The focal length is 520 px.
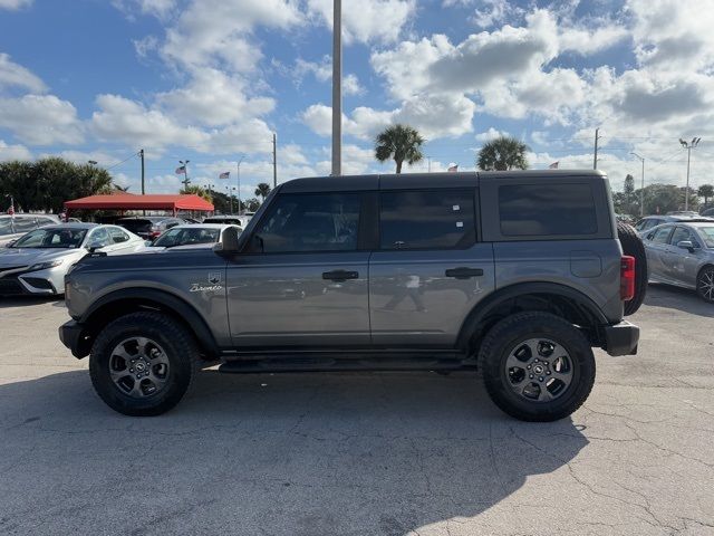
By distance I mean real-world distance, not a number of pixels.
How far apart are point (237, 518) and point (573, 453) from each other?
7.39 ft

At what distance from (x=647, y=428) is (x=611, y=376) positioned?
132 cm

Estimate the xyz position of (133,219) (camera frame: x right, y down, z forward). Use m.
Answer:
(-8.79, -1.91, 20.28)

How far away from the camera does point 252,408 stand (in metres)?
4.46

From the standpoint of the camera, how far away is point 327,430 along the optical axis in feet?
13.0

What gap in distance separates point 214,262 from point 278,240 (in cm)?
54

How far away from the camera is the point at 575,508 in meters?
2.86

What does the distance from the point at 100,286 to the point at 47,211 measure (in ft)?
161

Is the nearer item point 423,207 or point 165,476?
point 165,476

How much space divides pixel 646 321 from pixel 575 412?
4418mm

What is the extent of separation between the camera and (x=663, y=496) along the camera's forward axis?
9.76 ft

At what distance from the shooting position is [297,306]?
408 cm

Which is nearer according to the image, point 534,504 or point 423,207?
point 534,504

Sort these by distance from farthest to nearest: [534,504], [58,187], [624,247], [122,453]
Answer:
[58,187]
[624,247]
[122,453]
[534,504]

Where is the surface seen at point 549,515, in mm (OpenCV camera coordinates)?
(1045, 1342, 2805)

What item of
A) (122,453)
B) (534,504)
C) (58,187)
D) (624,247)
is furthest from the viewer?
(58,187)

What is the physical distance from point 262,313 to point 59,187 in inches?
1920

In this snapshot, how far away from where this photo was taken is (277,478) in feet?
10.6

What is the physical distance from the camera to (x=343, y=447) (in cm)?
367

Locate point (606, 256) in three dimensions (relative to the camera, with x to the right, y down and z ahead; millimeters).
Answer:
(1899, -89, 3932)

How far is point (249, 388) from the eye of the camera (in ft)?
16.4

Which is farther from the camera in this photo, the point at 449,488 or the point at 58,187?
the point at 58,187

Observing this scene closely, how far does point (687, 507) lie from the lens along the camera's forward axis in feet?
9.36
